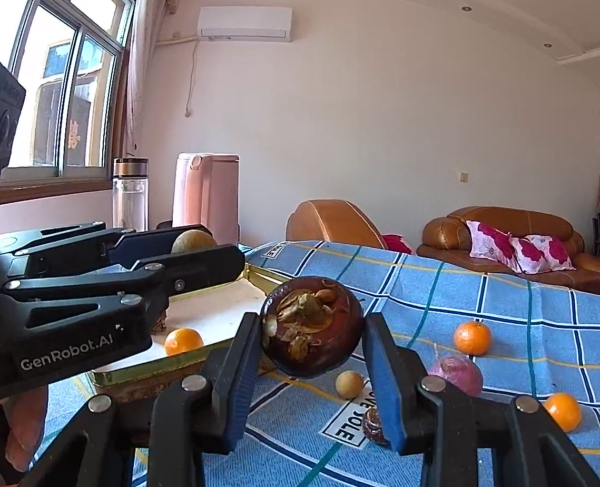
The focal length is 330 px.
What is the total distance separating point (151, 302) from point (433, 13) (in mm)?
3537

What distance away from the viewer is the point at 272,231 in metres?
2.73

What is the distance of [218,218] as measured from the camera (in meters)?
0.58

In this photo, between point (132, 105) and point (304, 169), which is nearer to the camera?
point (132, 105)

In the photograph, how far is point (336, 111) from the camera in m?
2.57

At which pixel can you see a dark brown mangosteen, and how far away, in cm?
(313, 327), 10.9 cm

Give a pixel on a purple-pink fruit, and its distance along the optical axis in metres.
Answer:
(457, 373), 0.229 metres

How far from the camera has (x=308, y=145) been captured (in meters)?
2.61

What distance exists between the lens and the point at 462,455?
5.1cm

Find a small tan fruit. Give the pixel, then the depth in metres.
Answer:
(349, 384), 0.263 metres

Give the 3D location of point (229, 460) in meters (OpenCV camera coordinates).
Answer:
(-0.050, 0.151, 0.184)

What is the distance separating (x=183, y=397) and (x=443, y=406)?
65mm

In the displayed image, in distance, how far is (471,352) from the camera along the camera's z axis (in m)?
0.33

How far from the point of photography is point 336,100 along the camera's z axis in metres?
2.55

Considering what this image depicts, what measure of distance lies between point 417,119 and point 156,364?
115.80 inches

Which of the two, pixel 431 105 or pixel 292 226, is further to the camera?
pixel 431 105

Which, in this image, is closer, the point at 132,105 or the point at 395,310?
the point at 395,310

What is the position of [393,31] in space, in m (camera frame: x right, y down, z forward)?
(0.856, -1.968, 2.441)

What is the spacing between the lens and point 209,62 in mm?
2383

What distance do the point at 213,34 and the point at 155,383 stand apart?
283.4 cm
